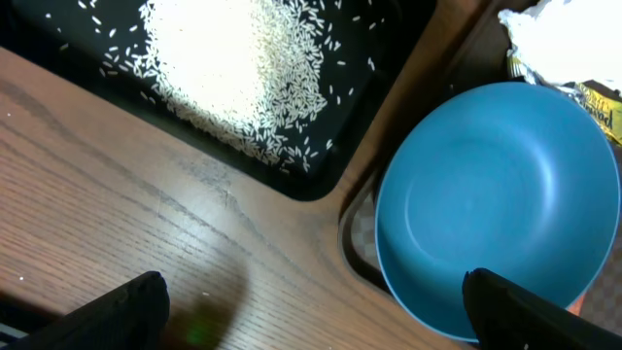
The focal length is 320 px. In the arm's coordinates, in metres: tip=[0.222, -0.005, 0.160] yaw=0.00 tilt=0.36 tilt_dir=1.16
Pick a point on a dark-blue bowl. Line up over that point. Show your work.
Dark-blue bowl: pixel (500, 197)
Spot straight below the gripper: (284, 198)
Offset right in the picture ≈ 0.196 m
Offset up in the picture ≈ -0.008 m
Picture right, in the arm's axes = (cos(yaw), sin(yaw)) = (cos(0.00), sin(0.00)) = (1.000, 0.000)
Picture up, in the arm's axes = (-sin(yaw), cos(yaw)) = (0.000, 1.000)
Move = offset right × picture right + offset up × picture up = 0.196 × (1.000, 0.000) + (-0.008) × (0.000, 1.000) = (0.196, -0.008) m
Target = tip + move = (0.222, -0.005) + (0.196, -0.008) = (0.418, -0.013) m
Distance to move = √(0.196² + (-0.008)²) = 0.196 m
Lined up already (within 0.02 m)? 0.196 ≥ 0.02, so no
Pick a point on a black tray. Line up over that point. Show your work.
Black tray: pixel (31, 38)
Spot straight below the gripper: (284, 198)
Offset right in the picture ≈ -0.175 m
Offset up in the picture ≈ 0.110 m
Picture right, in the arm's axes = (cos(yaw), sin(yaw)) = (cos(0.00), sin(0.00)) = (1.000, 0.000)
Picture up, in the arm's axes = (-sin(yaw), cos(yaw)) = (0.000, 1.000)
Move = offset right × picture right + offset up × picture up = -0.175 × (1.000, 0.000) + 0.110 × (0.000, 1.000) = (-0.175, 0.110) m
Target = tip + move = (0.222, -0.005) + (-0.175, 0.110) = (0.047, 0.105) m
Distance to move = √((-0.175)² + 0.110²) = 0.207 m
Lined up already (within 0.02 m)? 0.207 ≥ 0.02, so no
